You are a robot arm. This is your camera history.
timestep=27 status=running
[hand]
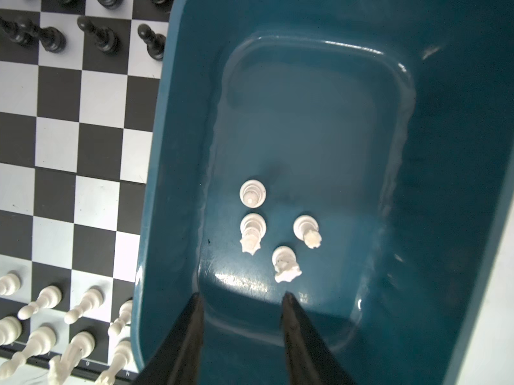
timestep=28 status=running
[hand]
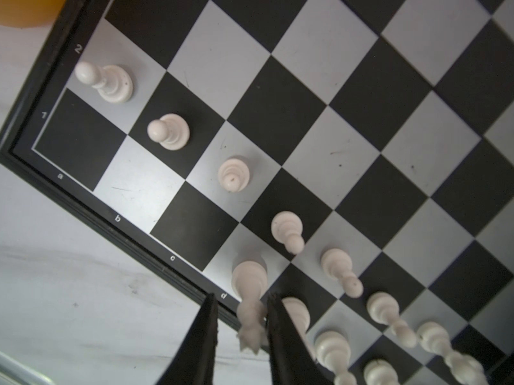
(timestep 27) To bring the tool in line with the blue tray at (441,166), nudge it right.
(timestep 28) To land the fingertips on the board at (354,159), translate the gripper 5.9 cm right, 4.8 cm up and 4.1 cm forward.
